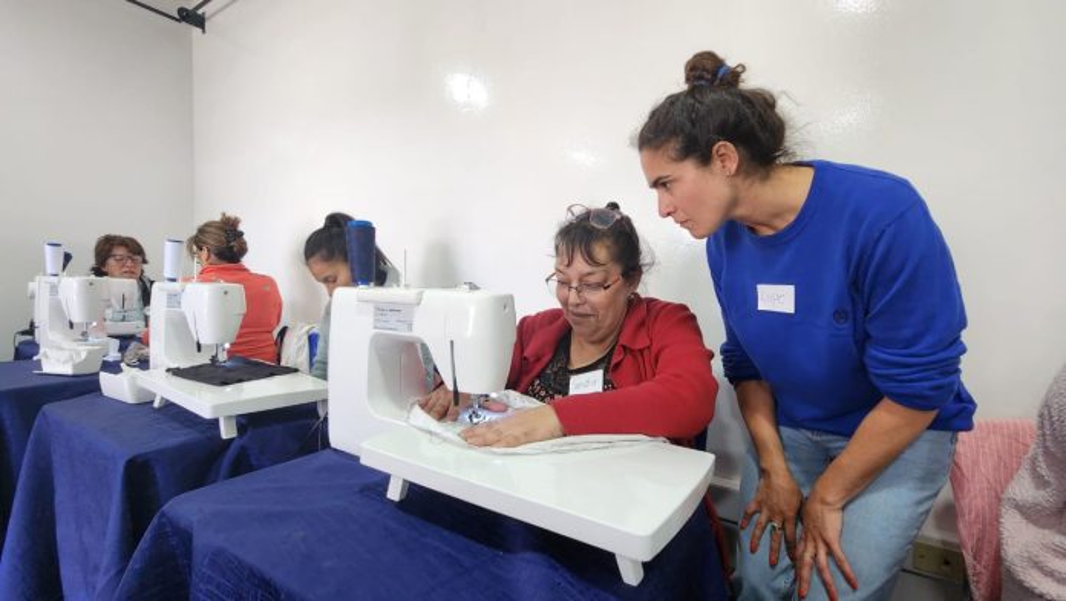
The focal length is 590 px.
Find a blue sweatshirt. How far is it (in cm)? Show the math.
Location: (846, 305)
Edges: (739, 223), (959, 428)
Span in the image = √((959 − 739)² + (428 − 223)²) = 301 px
Real span ≈ 45.4 cm
Distance from the camera = focal length × real span ÷ span in the image = 590 × 45.4 ÷ 301 = 89.0 cm
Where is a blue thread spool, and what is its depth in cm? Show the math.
Location: (360, 252)
Edges: (357, 220), (363, 284)
Span in the image = √((363 − 357)² + (284 − 220)²) = 64 px
Real span ≈ 11.3 cm
Distance from the camera = focal length × real span ÷ span in the image = 590 × 11.3 ÷ 64 = 104.2 cm
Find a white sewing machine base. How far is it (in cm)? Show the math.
Location: (559, 488)
Edges: (360, 457), (694, 506)
Span in the image = √((694 − 360)² + (506 − 457)²) = 338 px
Real span ≈ 42.2 cm
Distance from the camera = focal length × real span ÷ span in the image = 590 × 42.2 ÷ 338 = 73.7 cm
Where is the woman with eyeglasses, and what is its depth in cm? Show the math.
Location: (601, 350)
Edges: (515, 445), (644, 264)
Span in the image = √((644 − 515)² + (445 − 264)²) = 222 px
Real span ≈ 44.0 cm
Distance from the camera = focal length × real span ÷ span in the image = 590 × 44.0 ÷ 222 = 116.9 cm
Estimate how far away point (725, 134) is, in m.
0.902
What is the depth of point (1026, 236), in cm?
109.2
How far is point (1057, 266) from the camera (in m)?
1.073
